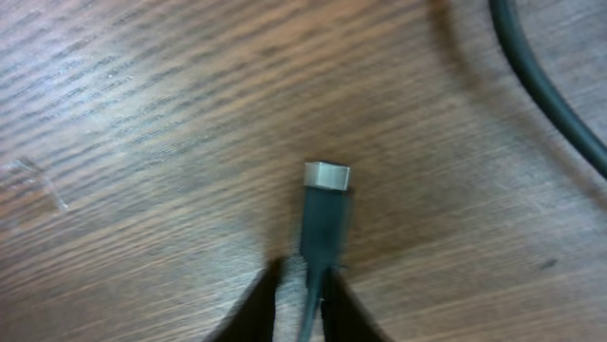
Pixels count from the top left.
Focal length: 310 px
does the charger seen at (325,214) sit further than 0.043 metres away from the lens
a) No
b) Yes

b) Yes

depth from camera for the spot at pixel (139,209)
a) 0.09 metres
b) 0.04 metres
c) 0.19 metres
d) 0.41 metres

a) 0.09 metres

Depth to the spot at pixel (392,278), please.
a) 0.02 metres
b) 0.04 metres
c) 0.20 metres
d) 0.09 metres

d) 0.09 metres

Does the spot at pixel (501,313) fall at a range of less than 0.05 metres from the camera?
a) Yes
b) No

b) No

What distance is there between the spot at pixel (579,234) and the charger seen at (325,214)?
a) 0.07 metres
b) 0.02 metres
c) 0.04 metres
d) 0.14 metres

a) 0.07 metres

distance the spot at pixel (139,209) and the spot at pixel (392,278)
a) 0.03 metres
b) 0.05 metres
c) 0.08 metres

c) 0.08 metres

